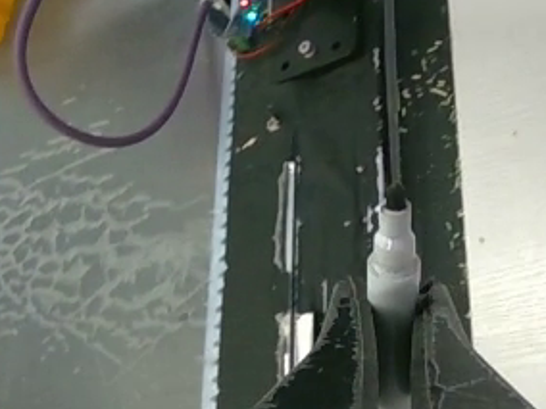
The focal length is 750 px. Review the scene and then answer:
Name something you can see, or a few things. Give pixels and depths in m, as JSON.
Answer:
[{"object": "white pen", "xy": [395, 260], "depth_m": 0.120}]

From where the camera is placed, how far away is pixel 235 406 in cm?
43.1

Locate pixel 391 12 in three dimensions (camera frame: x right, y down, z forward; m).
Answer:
(0.076, -0.123, 0.475)

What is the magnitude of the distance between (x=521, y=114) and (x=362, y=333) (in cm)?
29.9

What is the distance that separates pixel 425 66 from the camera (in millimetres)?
447

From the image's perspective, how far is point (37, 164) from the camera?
0.655 meters

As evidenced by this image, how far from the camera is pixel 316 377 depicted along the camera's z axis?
3.75 inches

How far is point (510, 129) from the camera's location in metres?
0.380

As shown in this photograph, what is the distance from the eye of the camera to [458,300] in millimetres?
378

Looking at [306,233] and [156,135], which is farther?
[156,135]

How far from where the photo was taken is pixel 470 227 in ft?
1.237

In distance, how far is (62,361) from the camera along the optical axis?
1.787 ft

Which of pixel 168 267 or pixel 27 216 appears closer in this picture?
pixel 168 267

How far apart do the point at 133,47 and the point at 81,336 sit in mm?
235

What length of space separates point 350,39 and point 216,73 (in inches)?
4.87

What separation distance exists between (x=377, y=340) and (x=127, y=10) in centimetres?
59.3

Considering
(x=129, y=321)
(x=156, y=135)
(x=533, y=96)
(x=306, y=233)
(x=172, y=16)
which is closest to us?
(x=533, y=96)

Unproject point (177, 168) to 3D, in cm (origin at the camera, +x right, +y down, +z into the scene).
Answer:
(-6.3, -2.5, 53.9)
